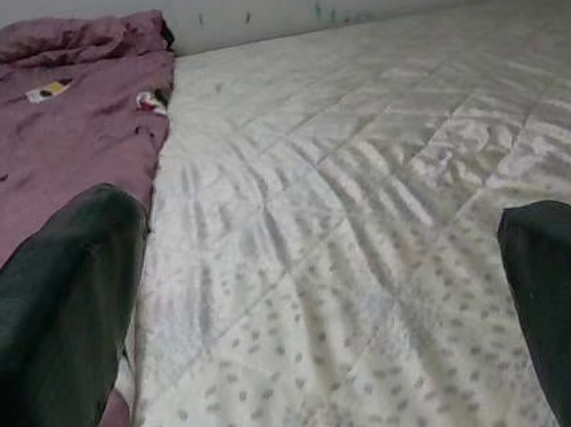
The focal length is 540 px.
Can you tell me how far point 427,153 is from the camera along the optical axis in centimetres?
63.2

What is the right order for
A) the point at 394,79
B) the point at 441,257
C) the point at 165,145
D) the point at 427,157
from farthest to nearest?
the point at 394,79, the point at 165,145, the point at 427,157, the point at 441,257

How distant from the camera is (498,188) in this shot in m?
0.53

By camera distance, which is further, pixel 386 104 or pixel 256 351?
pixel 386 104

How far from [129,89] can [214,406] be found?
30.64 inches

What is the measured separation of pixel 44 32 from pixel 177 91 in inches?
16.97

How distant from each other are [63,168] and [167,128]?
0.18m

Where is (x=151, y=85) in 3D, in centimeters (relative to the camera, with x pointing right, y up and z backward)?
(-25.0, 23.8, -100.2)

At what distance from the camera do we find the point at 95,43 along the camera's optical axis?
4.168 feet

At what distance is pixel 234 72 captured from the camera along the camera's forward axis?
115.2 cm

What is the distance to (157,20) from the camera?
127.2 cm

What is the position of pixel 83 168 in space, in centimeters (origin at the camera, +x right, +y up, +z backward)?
(-26.2, 5.9, -70.1)

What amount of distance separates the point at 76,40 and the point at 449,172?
3.363 ft

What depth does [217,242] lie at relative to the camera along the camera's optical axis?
524 millimetres

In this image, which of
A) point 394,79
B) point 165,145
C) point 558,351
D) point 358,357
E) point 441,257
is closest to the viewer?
point 558,351

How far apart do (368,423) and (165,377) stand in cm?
14.2

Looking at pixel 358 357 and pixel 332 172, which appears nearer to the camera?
pixel 358 357

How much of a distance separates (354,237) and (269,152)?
0.837ft

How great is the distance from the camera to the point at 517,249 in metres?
0.10

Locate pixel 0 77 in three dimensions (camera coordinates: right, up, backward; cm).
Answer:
(-65.7, 31.4, -123.9)

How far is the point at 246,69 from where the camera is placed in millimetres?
1148

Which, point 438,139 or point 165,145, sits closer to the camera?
point 438,139

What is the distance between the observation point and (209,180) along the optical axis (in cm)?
66.3
